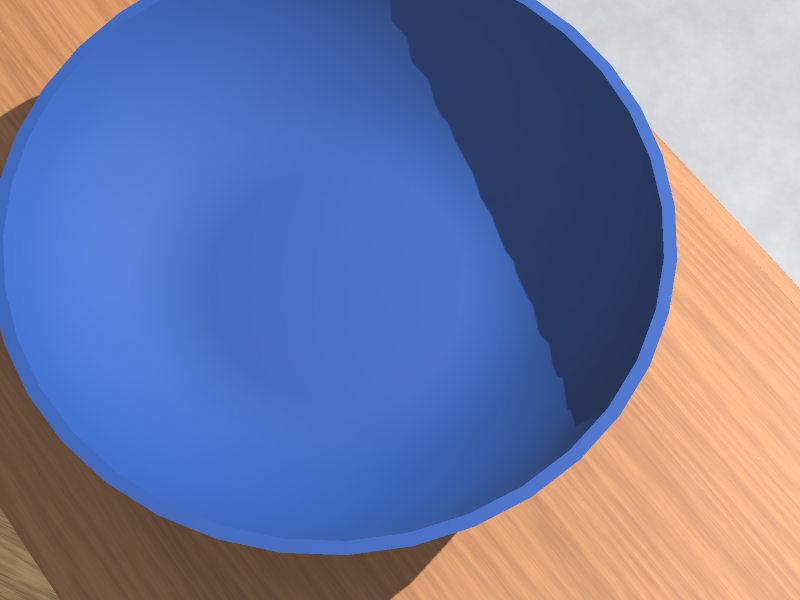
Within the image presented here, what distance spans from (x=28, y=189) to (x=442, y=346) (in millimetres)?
104

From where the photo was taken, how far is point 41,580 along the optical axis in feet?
3.14

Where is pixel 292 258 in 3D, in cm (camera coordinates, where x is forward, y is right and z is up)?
(38.6, -2.7, 1.0)

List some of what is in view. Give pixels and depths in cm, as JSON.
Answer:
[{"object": "bowl", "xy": [334, 262], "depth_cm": 38.6}]

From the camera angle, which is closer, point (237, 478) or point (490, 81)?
point (237, 478)

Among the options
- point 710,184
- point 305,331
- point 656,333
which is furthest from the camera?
point 710,184

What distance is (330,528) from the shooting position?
0.34 m

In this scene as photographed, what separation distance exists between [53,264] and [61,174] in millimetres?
23

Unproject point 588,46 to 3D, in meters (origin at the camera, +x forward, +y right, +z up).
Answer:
(0.375, 0.045, 0.061)

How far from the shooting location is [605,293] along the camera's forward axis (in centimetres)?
36.6

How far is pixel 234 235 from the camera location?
389 mm

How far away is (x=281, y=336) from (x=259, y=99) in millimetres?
64

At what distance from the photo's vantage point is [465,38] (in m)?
0.39

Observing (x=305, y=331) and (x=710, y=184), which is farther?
(x=710, y=184)

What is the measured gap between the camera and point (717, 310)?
0.39m

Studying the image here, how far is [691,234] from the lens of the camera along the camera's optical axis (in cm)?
39.4

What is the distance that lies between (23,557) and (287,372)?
0.64 metres

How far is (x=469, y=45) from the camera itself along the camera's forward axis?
1.288 feet
